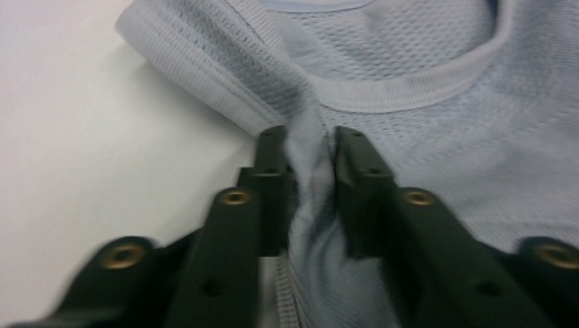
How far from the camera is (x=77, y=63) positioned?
0.405ft

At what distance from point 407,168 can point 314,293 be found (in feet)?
0.177

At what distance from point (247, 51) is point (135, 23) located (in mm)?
39

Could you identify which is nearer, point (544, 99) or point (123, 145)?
point (123, 145)

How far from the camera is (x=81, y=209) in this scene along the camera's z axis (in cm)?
10.2

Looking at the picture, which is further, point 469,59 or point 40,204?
point 469,59

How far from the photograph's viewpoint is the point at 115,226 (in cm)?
10.1

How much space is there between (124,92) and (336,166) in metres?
0.091

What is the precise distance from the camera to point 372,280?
90 mm

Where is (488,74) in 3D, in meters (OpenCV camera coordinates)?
(0.093, -0.042, 0.137)

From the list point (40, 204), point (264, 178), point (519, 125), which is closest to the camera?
point (264, 178)

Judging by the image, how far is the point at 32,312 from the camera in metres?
0.090

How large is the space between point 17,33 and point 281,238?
145 mm

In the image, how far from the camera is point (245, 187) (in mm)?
76

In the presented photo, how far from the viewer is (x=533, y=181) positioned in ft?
0.368

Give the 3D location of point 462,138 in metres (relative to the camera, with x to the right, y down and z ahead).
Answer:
(0.069, -0.010, 0.118)

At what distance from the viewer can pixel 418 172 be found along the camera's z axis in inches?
4.17
